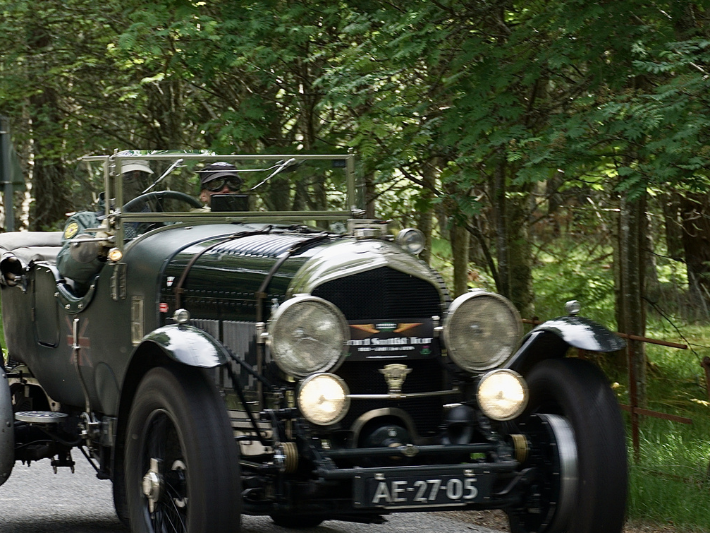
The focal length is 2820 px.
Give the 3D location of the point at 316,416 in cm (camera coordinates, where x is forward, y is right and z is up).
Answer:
(1300, -18, -69)

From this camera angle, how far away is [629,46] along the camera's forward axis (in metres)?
20.4

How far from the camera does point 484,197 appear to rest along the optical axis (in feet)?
85.6

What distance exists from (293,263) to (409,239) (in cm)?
75

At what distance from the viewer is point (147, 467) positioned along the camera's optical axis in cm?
1358

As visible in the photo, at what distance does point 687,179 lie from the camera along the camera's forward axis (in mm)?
19151

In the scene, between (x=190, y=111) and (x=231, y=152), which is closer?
(x=231, y=152)

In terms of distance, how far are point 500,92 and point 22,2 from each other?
1344 centimetres

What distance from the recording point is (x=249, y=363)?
14.3m

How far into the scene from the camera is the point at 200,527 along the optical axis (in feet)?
40.3

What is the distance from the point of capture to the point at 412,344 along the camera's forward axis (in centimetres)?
1399

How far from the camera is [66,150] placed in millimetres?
38594

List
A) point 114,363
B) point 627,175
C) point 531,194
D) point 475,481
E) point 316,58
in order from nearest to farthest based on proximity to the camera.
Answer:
point 475,481, point 114,363, point 627,175, point 316,58, point 531,194

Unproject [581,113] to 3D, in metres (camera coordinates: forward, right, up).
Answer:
(20.17, 1.62, 1.09)

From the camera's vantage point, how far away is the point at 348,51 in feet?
78.7

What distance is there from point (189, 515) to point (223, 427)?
1.40ft

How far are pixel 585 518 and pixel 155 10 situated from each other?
47.3ft

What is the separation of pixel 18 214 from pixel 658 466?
113 feet

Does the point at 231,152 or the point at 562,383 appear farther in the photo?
the point at 231,152

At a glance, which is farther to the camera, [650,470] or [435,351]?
[650,470]

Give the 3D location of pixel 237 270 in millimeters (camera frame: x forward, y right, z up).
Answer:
(14659, -610, -18)

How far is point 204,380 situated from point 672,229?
27969 millimetres

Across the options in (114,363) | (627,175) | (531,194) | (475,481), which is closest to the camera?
(475,481)
